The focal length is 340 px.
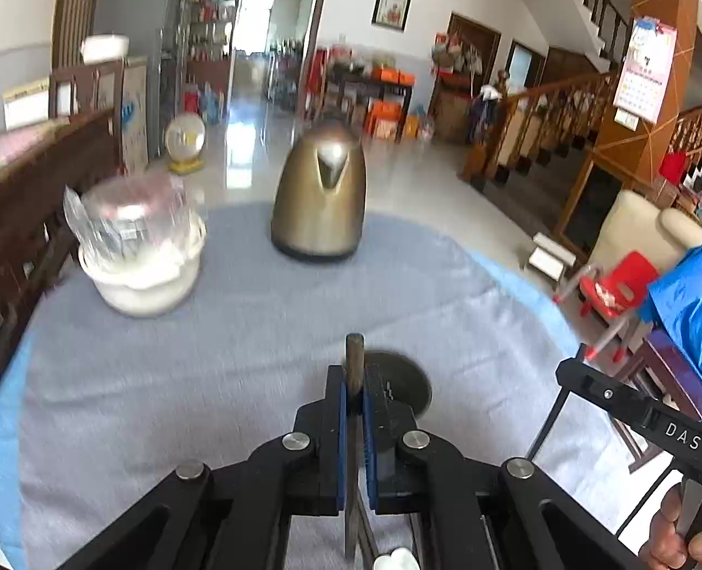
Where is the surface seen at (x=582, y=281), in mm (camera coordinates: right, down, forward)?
(1150, -19, 1397)

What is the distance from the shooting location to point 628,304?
1250 millimetres

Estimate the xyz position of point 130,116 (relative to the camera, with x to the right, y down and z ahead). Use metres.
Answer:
(-1.324, -1.024, 1.538)

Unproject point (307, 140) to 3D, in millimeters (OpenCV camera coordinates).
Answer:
(-64, -216, 470)

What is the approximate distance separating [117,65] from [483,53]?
4.844 metres

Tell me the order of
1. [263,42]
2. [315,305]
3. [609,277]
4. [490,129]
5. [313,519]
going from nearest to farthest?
1. [313,519]
2. [315,305]
3. [609,277]
4. [490,129]
5. [263,42]

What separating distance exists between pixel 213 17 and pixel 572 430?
459.2 cm

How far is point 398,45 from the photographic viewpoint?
3.609m

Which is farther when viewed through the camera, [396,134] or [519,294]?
[396,134]

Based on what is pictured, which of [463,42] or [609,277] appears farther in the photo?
[463,42]

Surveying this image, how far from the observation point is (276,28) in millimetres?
3293

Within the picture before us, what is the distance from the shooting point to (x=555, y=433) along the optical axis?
1.169 ft

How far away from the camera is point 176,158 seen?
6.852 feet

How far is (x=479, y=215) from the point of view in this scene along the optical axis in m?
2.427

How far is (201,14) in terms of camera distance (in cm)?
273.0

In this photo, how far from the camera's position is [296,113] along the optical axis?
3.915 meters

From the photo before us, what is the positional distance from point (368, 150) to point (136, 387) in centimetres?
324.2

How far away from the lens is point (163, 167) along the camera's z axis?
7.005ft

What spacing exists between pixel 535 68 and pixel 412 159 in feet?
11.295

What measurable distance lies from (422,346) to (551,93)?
10.989ft

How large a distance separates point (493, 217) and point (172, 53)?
299.4 cm

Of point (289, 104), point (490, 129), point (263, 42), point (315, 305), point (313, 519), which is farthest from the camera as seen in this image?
point (289, 104)

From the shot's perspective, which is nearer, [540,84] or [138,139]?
[138,139]
